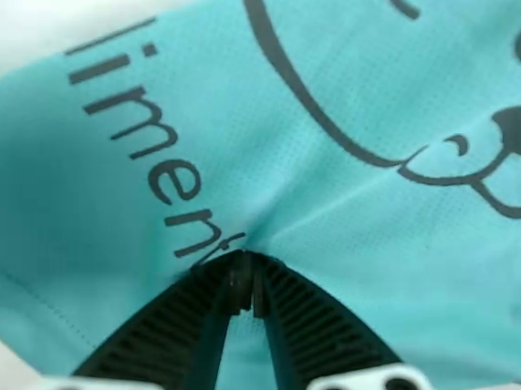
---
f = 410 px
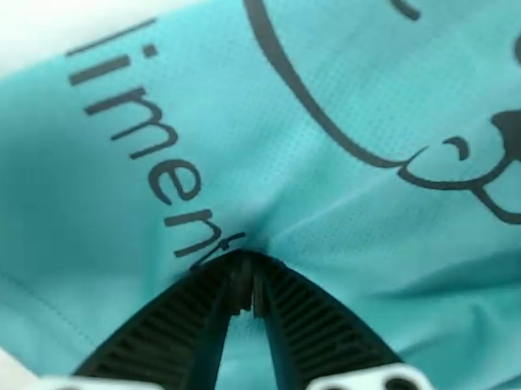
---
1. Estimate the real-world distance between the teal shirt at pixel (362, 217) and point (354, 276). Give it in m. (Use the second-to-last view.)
0.022 m.
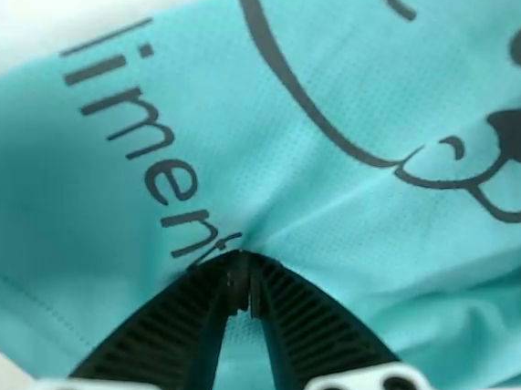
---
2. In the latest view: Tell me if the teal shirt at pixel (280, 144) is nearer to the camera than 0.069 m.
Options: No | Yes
No
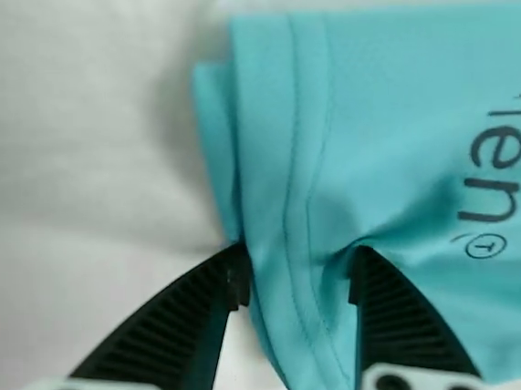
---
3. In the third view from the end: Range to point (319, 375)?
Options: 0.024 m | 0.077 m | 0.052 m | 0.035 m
0.077 m
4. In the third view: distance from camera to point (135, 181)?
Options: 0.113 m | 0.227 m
0.113 m
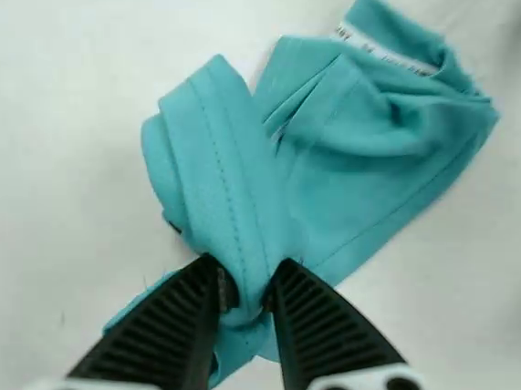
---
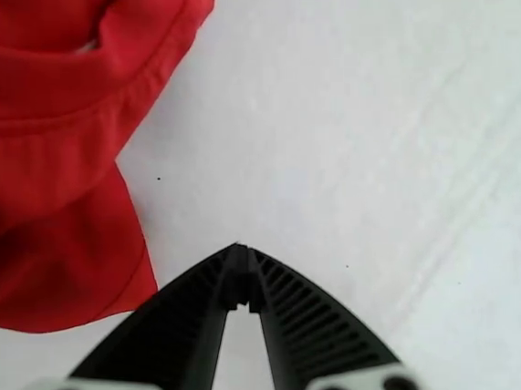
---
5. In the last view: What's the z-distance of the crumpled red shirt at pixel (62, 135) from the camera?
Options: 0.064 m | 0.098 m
0.098 m
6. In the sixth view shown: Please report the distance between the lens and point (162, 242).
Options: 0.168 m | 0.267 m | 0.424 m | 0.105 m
0.168 m
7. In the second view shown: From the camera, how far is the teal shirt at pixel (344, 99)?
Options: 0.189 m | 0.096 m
0.096 m
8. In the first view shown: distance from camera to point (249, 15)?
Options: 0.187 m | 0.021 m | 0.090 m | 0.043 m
0.090 m
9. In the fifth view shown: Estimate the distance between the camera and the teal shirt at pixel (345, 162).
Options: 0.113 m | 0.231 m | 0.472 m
0.231 m
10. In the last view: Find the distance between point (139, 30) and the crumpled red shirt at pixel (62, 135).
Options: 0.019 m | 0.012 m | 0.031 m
0.031 m
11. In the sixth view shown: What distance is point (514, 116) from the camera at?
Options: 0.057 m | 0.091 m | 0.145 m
0.145 m
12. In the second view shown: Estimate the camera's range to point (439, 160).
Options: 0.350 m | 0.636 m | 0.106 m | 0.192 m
0.106 m
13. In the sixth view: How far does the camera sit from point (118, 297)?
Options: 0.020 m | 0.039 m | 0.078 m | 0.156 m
0.156 m
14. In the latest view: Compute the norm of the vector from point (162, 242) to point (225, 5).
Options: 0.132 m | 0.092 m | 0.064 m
0.092 m
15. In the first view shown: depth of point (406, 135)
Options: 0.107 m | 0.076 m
0.107 m
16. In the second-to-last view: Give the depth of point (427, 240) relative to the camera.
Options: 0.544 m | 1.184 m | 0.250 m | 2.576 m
0.250 m
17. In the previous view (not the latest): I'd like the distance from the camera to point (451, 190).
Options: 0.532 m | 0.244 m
0.244 m
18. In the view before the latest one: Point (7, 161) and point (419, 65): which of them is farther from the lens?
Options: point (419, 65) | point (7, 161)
point (7, 161)
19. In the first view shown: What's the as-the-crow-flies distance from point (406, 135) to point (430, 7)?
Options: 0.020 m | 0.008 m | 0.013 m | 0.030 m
0.030 m
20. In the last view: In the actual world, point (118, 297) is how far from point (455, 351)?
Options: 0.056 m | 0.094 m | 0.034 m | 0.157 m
0.157 m
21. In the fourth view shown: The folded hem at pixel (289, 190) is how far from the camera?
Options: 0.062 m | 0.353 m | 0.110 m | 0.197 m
0.110 m
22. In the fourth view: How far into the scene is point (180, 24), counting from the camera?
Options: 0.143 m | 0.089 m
0.089 m
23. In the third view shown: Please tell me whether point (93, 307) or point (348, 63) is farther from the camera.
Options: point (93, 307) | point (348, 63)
point (93, 307)
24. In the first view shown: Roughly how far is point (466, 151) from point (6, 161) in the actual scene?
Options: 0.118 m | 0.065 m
0.118 m
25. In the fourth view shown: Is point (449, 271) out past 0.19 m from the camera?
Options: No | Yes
No
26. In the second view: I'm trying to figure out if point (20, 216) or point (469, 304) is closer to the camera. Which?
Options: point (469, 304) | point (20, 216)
point (20, 216)
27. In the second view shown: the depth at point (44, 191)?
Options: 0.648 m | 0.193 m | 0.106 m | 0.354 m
0.106 m
